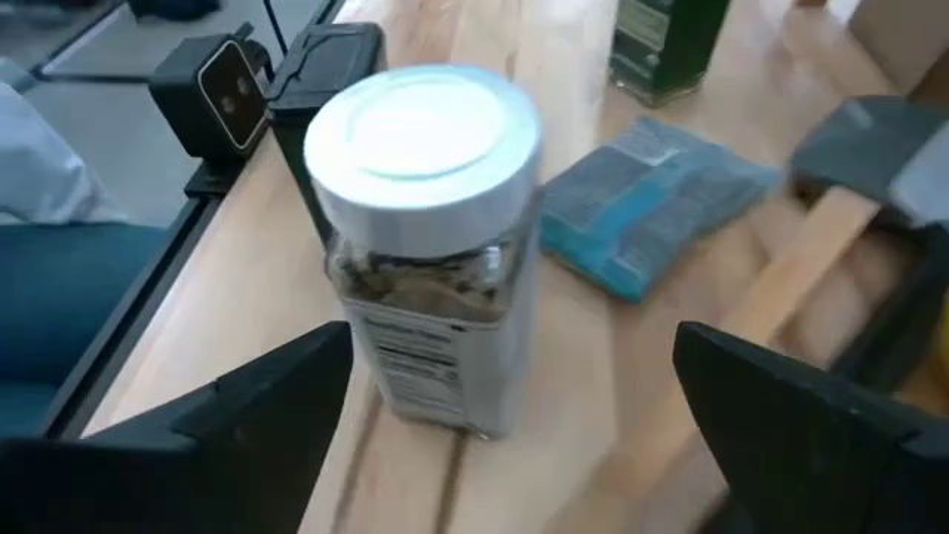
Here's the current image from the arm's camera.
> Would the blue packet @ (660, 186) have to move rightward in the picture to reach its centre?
No
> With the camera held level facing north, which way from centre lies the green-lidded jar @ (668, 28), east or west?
East
